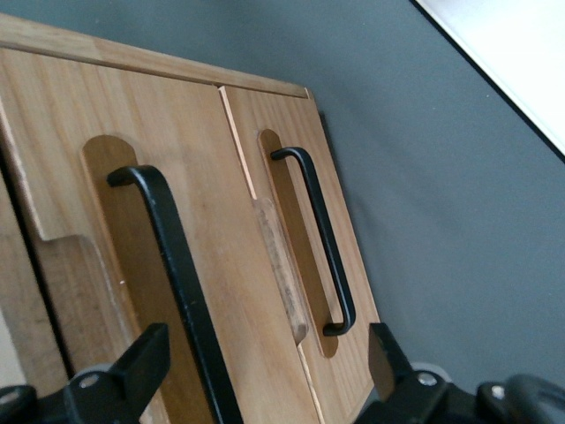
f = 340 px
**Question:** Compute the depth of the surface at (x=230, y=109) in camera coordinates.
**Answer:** ~0.267 m

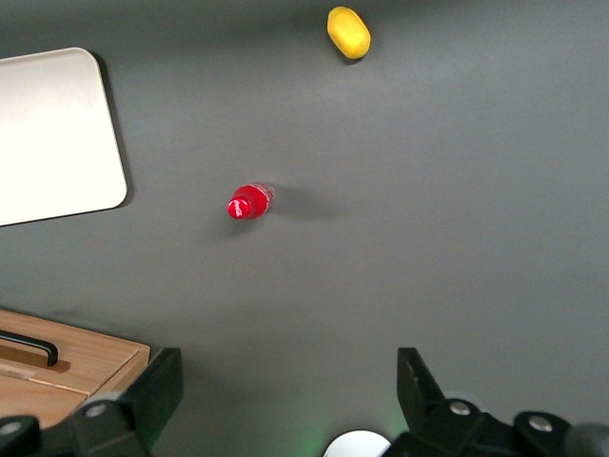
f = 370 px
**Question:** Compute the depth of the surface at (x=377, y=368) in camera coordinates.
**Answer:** ~0.708 m

